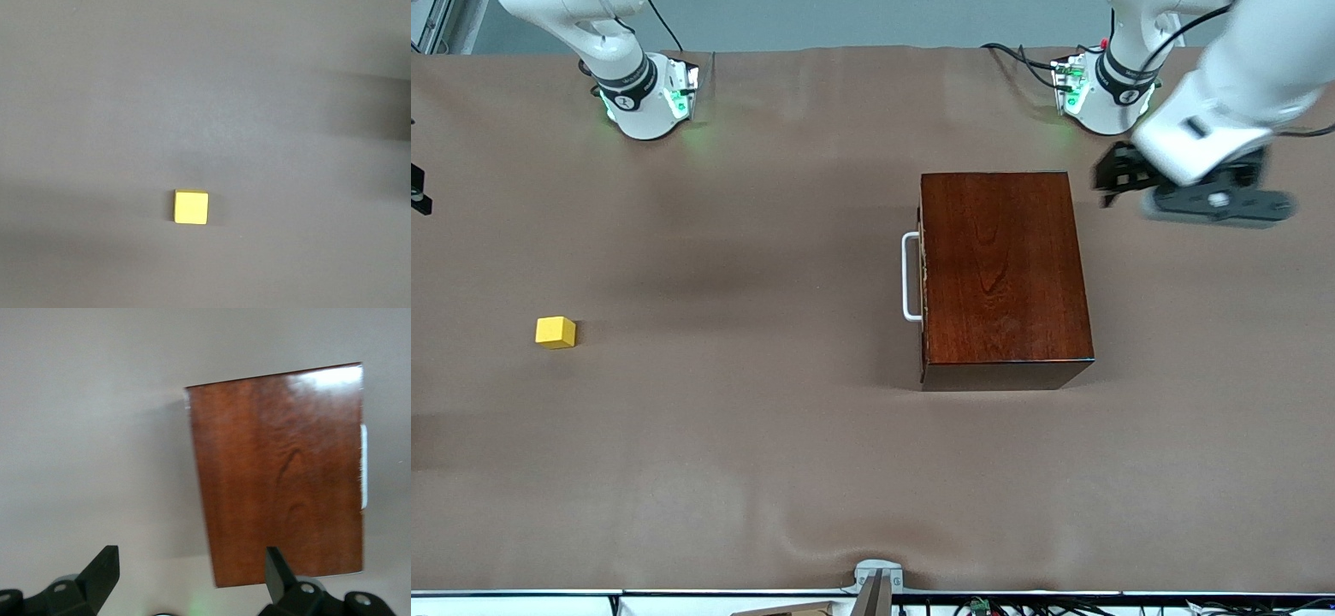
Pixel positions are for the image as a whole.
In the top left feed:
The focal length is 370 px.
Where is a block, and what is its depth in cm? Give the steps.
Pixel: (191, 208)
Edge pixels: (173, 207), (208, 207)
Size in pixels = 208 - 173 = 35 px
True size ~ 5.4 cm
Depth = focal length * true size / size in pixels = 370 * 5.4 / 35 = 57.1 cm
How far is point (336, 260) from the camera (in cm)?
64.5
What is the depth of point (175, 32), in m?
0.581
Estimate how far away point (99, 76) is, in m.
0.589
